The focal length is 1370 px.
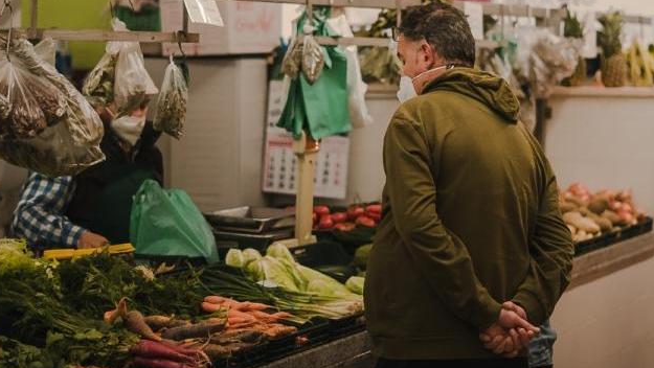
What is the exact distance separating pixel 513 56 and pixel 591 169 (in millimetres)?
873

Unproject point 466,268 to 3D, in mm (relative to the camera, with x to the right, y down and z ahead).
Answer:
(359, 217, 3538)

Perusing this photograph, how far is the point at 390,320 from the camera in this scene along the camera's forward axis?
12.0 feet

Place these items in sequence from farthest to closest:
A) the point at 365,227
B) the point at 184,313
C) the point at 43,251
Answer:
the point at 365,227 → the point at 43,251 → the point at 184,313

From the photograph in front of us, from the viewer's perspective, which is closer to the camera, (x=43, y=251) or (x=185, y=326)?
(x=185, y=326)

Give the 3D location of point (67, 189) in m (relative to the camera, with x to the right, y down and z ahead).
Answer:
(-1.03, 0.02, 5.51)

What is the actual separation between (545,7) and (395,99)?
3.34 ft

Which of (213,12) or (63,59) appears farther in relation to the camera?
(63,59)

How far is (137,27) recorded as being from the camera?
7.29m

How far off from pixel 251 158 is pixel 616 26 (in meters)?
2.23

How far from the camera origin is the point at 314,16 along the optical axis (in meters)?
5.62

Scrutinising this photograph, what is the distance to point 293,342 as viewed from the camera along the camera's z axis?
4111 millimetres

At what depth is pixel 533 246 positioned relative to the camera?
3874 millimetres

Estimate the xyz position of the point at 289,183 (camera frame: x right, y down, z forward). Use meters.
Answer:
(-0.21, 0.00, 7.57)

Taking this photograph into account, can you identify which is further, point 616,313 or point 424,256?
point 616,313

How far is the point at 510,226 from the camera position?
371 cm

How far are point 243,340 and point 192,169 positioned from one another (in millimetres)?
3827

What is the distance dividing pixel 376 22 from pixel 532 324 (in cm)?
312

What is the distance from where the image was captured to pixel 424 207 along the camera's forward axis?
11.6 ft

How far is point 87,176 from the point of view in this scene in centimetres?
574

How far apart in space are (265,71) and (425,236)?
168 inches

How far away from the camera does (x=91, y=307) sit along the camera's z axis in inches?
161

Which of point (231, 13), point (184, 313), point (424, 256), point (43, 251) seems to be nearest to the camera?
point (424, 256)
